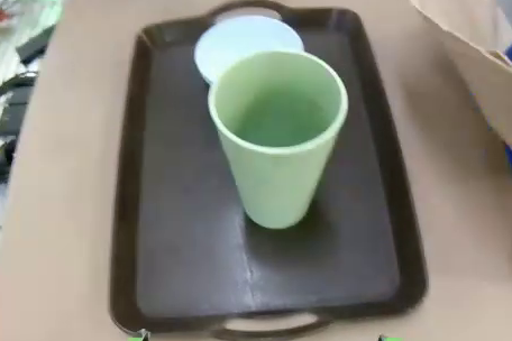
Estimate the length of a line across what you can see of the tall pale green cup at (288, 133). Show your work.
Actual size ≈ 8.3 cm
Edge pixels: (225, 156), (346, 114)
Size in pixels = sqrt((346 - 225)^2 + (156 - 114)^2) = 128 px
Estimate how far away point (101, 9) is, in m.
0.533
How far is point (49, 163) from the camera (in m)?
0.435
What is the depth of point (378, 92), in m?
0.415
